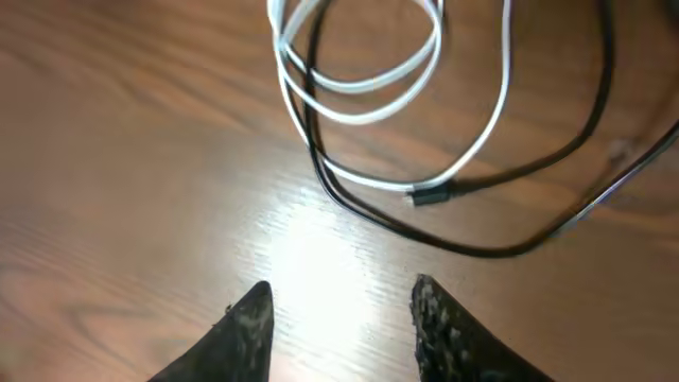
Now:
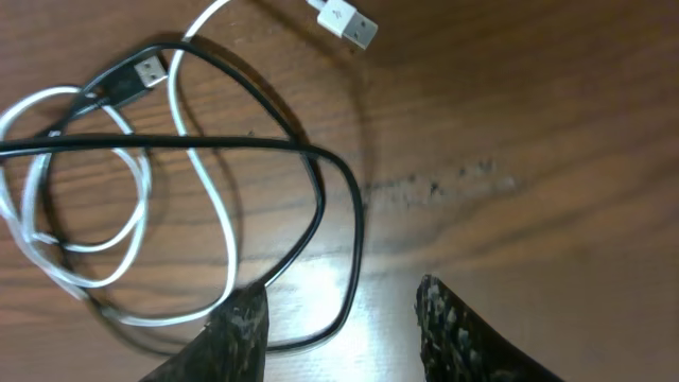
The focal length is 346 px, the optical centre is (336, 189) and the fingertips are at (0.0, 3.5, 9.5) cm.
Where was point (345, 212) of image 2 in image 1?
[599, 151]
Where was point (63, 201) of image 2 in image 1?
[330, 28]
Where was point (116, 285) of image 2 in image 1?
[332, 128]
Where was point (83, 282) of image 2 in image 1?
[313, 105]
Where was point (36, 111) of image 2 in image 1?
out of view
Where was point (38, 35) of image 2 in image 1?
out of view
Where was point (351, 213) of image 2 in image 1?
[605, 156]
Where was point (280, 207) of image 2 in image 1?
[539, 123]
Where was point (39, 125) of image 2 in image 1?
out of view
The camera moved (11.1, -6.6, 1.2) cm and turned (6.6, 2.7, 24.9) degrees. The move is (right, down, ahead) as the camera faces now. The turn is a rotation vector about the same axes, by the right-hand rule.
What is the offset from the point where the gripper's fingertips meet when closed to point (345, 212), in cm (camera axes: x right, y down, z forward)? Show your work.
Match in image 1: (599, 151)
Lens distortion: small
Without the rotation = (599, 151) rotated by (-6.6, -2.7, -24.9) degrees = (539, 93)
Shift in x = 539 − 345 = 194 px
Pixels from centre = 539 − 336 = 203 px
Depth = (focal length × move right − pixels from centre × move ahead) / shift = (346 × 11.1 − 203 × 1.2) / 194 = (3840.6 − 243.6) / 194 = 3597 / 194 = 18.5 cm
Right of the camera = (x − centre x) × depth / focal length = (345 − 336) × 18.5 / 346 = 0.5 cm
Down from the camera = (y − centre y) × depth / focal length = (212 − 189) × 18.5 / 346 = 1.2 cm
From the fingertips = (right, down, depth) − fingertips = (0.5, 1.2, 18.5) − (0.0, 3.5, 9.5) = (0.5, -2.3, 9.0) cm
Between the fingers? no
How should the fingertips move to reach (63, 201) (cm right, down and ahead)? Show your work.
Match in image 1: (330, 28)
Lens distortion: small
Without the rotation = (330, 28) rotated by (-6.6, -2.7, -24.9) degrees = (258, 92)
Shift in x = 258 − 63 = 195 px
Pixels from centre = 258 − 336 = -78 px
Depth = (focal length × move right − pixels from centre × move ahead) / shift = (346 × 11.1 − (-78) × 1.2) / 195 = (3840.6 − (-93.6)) / 195 = 3934.2 / 195 = 20.2 cm
Right of the camera ≈ -16.2 cm
Down from the camera ≈ 0.7 cm
From the fingertips = (right, down, depth) − fingertips = (-16.2, 0.7, 20.2) − (0.0, 3.5, 9.5) = (-16.2, -2.8, 10.7) cm
Between the fingers? no
